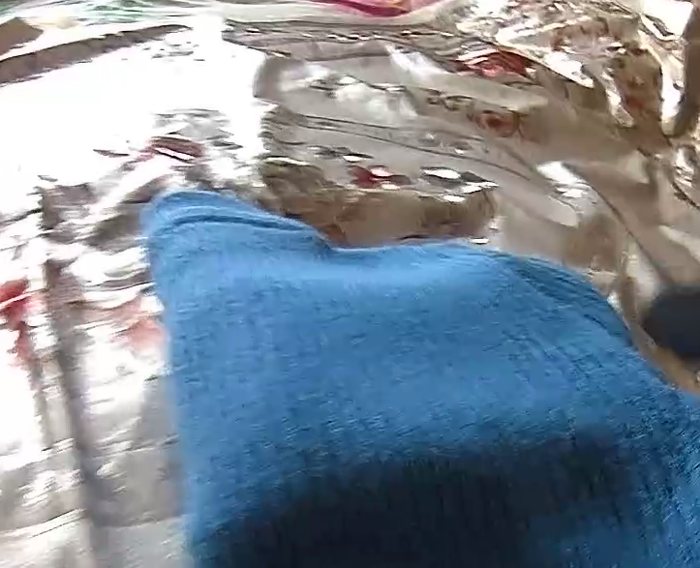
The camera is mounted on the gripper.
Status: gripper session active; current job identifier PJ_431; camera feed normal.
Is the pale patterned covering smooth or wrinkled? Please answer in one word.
Wrinkled.
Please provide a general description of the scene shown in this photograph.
A piece of blue fabric lies on a shiny, wrinkled covering in pale and beige tones with reddish patterned patches. Bright light washes out part of the covering on the left, while a dark shadow falls across the lower part of the fabric. A dark, blurred object is partly visible at the right edge.
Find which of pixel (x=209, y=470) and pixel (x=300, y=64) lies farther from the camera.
pixel (x=300, y=64)
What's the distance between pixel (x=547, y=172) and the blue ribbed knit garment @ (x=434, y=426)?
15.0 in
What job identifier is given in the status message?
The job identifier given is PJ_431.
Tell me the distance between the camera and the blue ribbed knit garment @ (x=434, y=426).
7.7 in
